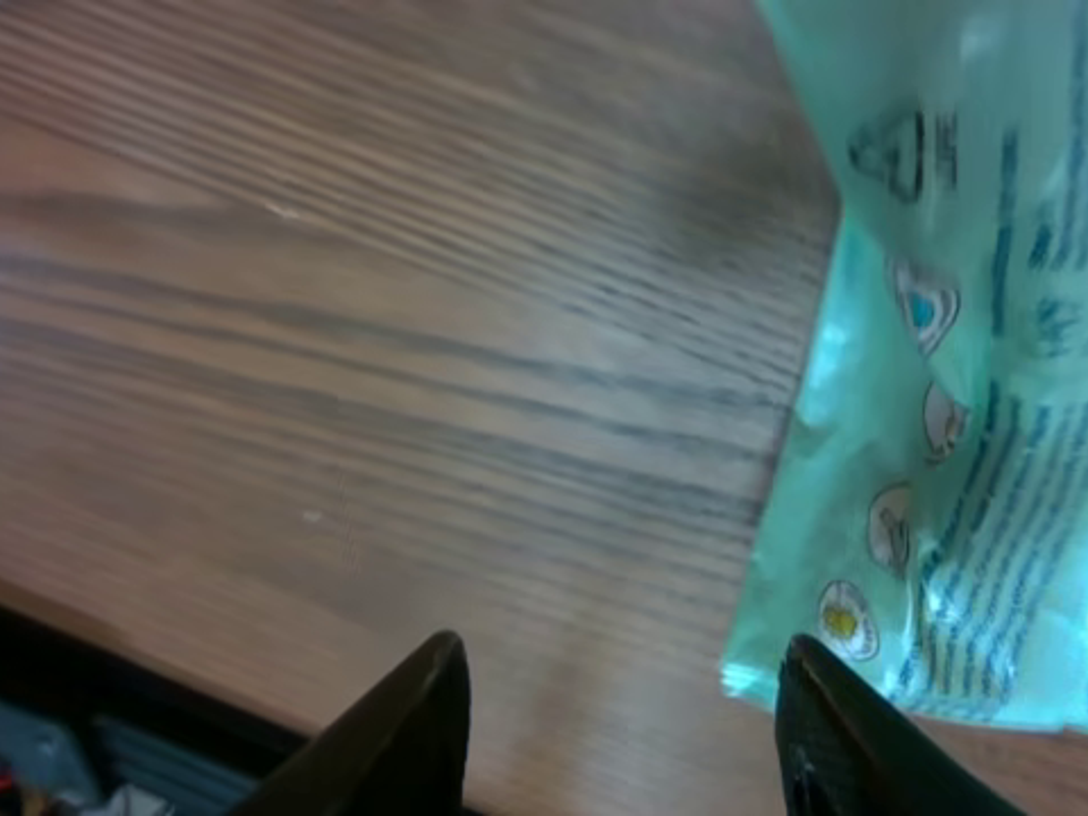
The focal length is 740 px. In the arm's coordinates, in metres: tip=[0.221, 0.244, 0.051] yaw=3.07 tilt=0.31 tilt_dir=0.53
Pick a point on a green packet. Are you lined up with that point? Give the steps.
Green packet: at (1039, 524)
Where the gripper would land: (696, 432)
Offset right in the picture ≈ 0.049 m
Offset up in the picture ≈ 0.019 m, after correcting for the viewing angle (in raw pixels, the point is below the landing spot)
Picture right, in the arm's axes = (cos(yaw), sin(yaw)) = (cos(3.07), sin(3.07)) = (-0.997, 0.072)
Picture up, in the arm's axes = (-sin(yaw), cos(yaw)) = (-0.072, -0.997)
Move = offset right × picture right + offset up × picture up = 0.049 × (-0.997, 0.072) + 0.019 × (-0.072, -0.997) = (-0.050, -0.015) m
New position = tip + move = (0.221, 0.244) + (-0.050, -0.015) = (0.171, 0.229) m
Length of the move = √((-0.050)² + (-0.015)²) = 0.052 m
Lined up (within 0.02 m)? 0.052 ≥ 0.02, so no
